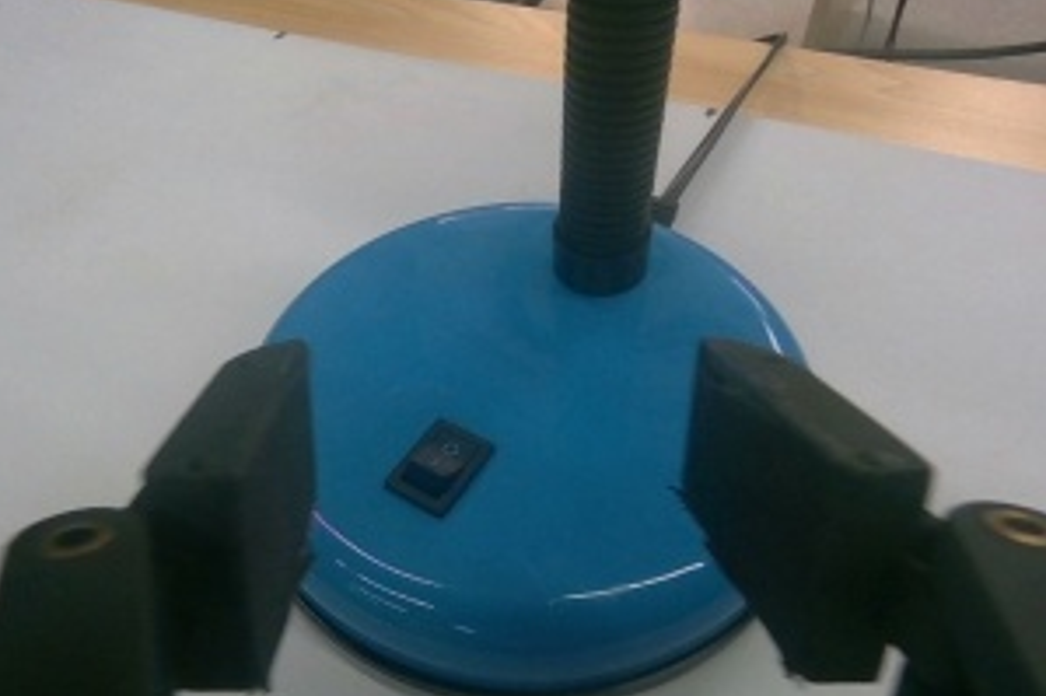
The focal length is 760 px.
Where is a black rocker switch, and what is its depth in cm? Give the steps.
Pixel: (428, 480)
Edges: (414, 447), (468, 486)
Size in pixels = √((468 - 414)² + (486 - 447)²) = 67 px
Real size ≈ 1.5 cm
Distance = focal length × real size / size in pixels = 760 × 1.5 / 67 = 17.0 cm
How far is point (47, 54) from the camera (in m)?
0.362
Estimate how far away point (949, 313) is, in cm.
21.3
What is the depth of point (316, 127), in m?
0.300
